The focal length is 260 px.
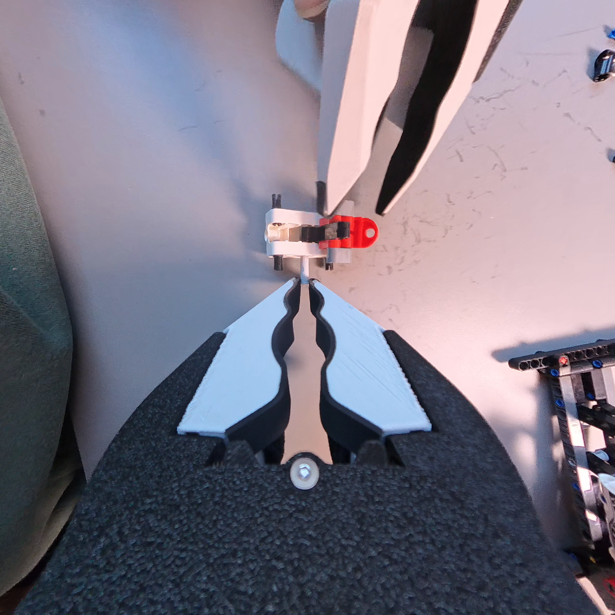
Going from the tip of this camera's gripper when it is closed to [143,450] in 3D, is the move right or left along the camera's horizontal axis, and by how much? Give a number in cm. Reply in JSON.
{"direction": "left", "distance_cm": 3.8}

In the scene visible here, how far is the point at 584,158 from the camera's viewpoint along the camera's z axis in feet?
0.568

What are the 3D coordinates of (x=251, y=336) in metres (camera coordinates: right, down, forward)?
(-0.020, 0.011, 0.093)

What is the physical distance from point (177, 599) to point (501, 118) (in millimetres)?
252

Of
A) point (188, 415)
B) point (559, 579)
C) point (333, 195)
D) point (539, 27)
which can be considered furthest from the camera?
point (539, 27)

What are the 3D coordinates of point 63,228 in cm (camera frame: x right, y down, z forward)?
(-13.4, -4.4, 14.2)

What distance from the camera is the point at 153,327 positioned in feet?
0.497

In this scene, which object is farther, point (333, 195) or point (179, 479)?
point (333, 195)

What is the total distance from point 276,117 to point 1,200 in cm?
13.7

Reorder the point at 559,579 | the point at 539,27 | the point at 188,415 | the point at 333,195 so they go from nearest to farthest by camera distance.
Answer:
1. the point at 559,579
2. the point at 188,415
3. the point at 333,195
4. the point at 539,27

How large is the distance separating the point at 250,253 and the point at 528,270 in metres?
0.186

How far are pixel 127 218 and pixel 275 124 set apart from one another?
0.100 meters

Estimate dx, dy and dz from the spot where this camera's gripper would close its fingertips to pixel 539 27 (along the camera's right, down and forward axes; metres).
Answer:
(0.146, -0.163, 0.010)

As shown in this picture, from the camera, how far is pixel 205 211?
0.492ft

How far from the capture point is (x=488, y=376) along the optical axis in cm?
17.8

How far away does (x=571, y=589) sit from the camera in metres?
0.041

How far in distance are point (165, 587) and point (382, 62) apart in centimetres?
13.3

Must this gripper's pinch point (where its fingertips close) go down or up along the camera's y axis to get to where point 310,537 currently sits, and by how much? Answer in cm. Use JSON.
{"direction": "down", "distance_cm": 5.3}

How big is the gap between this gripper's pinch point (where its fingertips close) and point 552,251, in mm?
170

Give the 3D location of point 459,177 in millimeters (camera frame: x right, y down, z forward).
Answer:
(98, -83, 165)

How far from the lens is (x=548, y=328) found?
18.0 centimetres

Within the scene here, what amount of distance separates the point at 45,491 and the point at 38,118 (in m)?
0.196

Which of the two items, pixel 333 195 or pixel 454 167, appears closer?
pixel 333 195

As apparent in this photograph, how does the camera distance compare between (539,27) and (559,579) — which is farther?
(539,27)

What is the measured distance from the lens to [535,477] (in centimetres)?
18.7

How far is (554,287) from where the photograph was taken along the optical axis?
7.00 inches

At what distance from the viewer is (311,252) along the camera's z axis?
14.4cm
